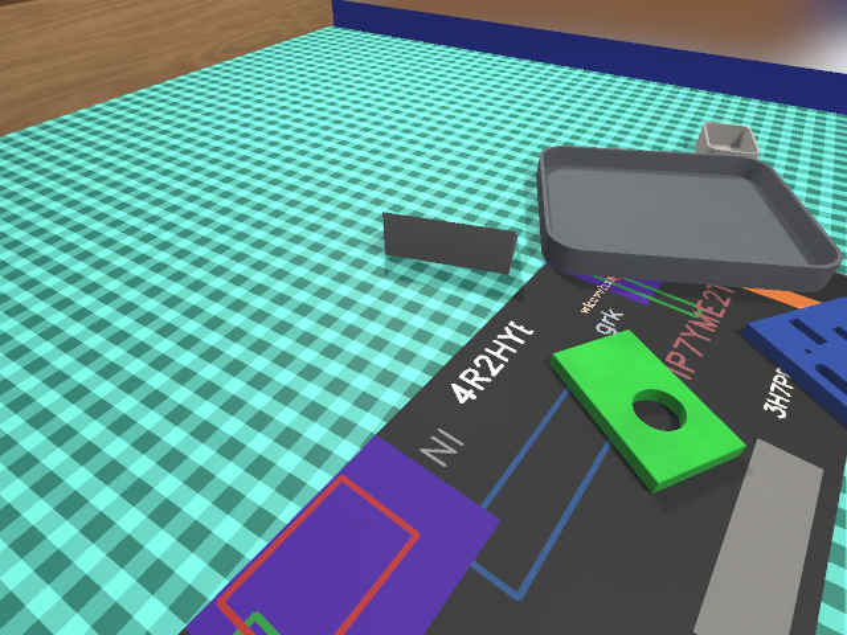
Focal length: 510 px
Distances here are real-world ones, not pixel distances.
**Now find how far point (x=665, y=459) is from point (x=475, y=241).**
Roughly 22.6 centimetres

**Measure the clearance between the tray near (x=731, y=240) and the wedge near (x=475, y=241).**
Roughly 2.1 centimetres

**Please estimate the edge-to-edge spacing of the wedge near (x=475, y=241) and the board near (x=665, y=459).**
Roughly 10.6 centimetres

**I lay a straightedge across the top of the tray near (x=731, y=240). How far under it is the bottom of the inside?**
Roughly 2.2 centimetres

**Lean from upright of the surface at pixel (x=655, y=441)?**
Roughly 90 degrees

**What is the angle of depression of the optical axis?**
Roughly 42 degrees

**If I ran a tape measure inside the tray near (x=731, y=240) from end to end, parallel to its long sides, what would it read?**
Roughly 24.2 centimetres

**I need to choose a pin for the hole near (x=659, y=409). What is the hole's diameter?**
Roughly 3.4 centimetres

